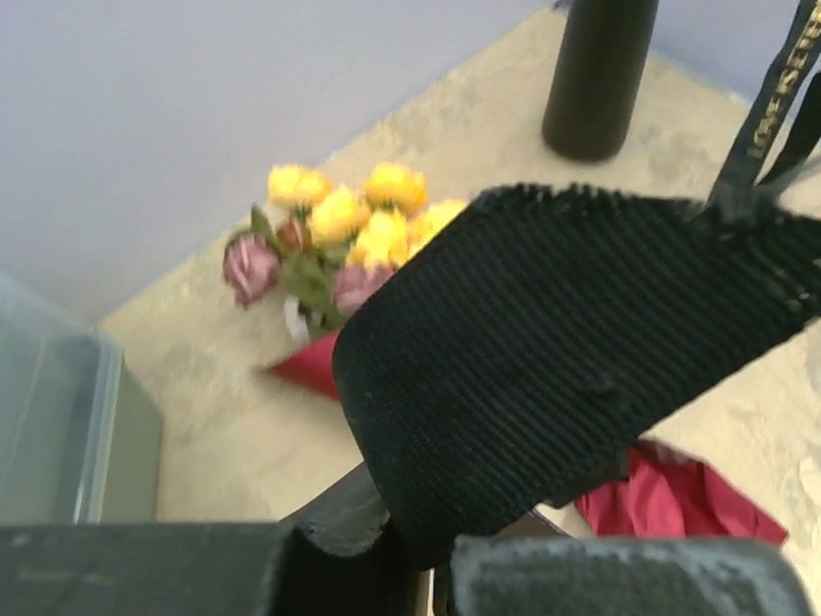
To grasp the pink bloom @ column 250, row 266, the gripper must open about 42mm.
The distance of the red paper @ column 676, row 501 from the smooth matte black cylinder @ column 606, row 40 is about 413mm.
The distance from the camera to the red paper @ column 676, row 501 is 414mm.
